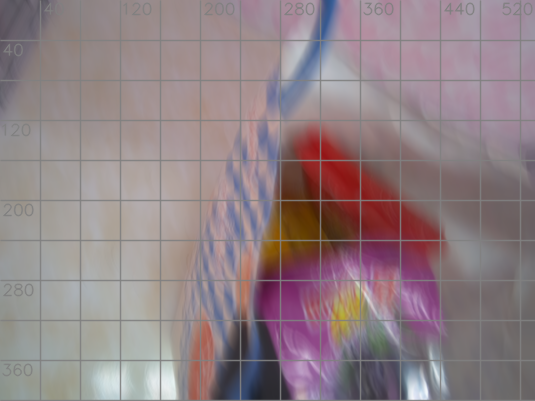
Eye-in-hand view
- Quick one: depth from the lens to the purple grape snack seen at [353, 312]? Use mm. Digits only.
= 142
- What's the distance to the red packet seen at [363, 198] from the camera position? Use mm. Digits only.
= 195
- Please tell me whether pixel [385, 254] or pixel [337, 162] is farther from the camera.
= pixel [337, 162]
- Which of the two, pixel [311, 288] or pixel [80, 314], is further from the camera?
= pixel [80, 314]
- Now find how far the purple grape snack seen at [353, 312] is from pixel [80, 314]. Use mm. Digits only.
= 307
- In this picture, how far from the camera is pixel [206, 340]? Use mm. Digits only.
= 117
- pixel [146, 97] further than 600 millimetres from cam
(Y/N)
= N
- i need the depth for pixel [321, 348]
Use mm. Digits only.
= 125
